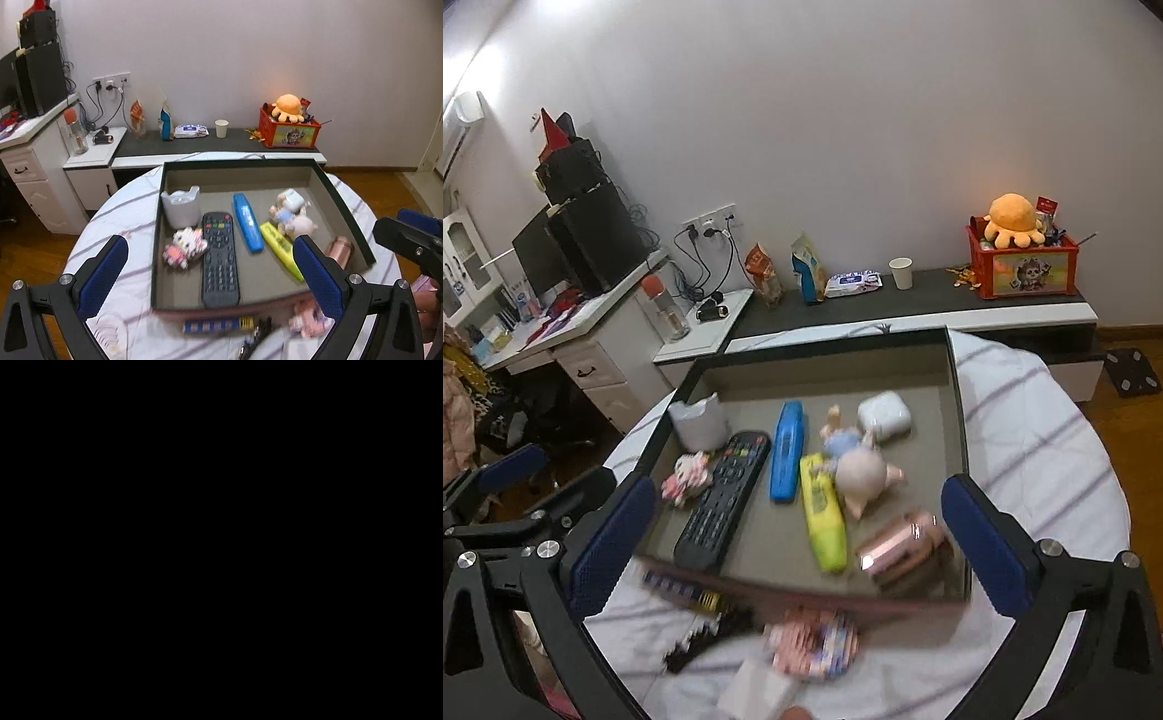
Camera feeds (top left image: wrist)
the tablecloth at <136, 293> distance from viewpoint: 20.6 centimeters.
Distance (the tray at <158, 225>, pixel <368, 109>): 174.4 centimeters.
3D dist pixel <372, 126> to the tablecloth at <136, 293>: 193.8 centimeters.
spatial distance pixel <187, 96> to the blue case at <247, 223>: 98.8 centimeters.
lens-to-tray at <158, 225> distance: 23.5 centimeters.
